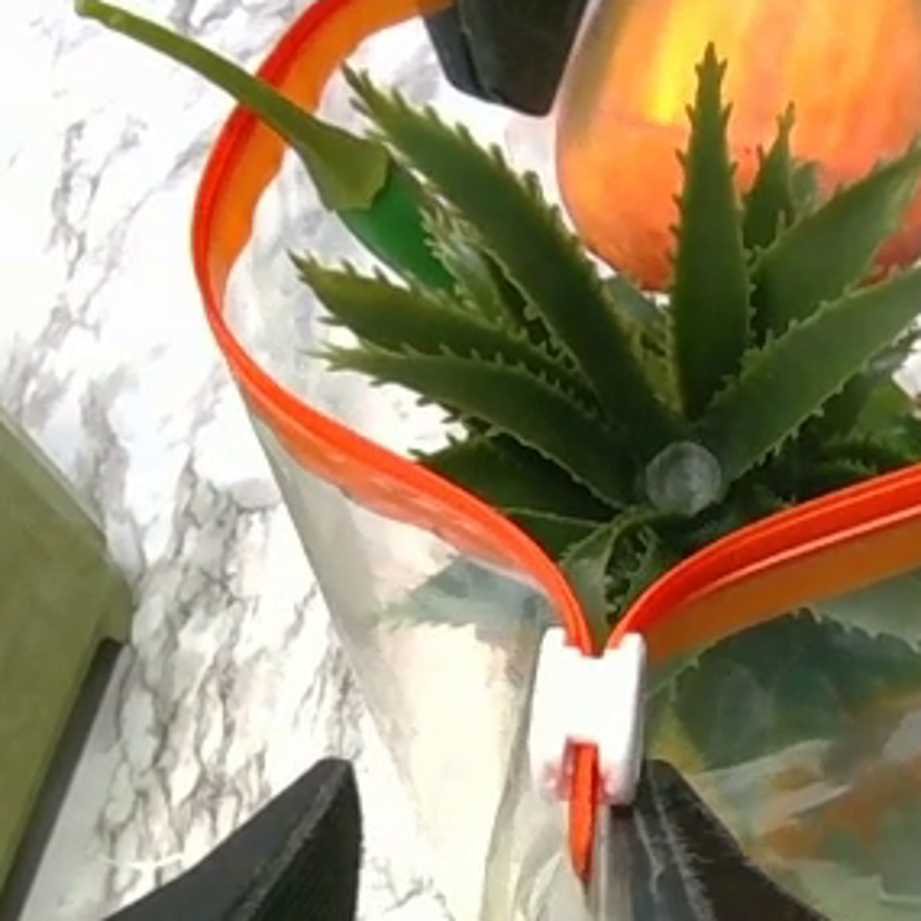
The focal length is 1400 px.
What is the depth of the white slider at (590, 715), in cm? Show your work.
Actual span: about 1.1 cm
Opposite edges: (532, 709), (641, 722)
Apparent span = sqrt((641 - 532)^2 + (722 - 709)^2) = 110 px
Depth = focal length * actual span / apparent span = 1400 * 1.1 / 110 = 14.0 cm
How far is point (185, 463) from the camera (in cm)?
56.1
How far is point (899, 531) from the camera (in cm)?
14.1
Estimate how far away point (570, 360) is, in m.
0.163
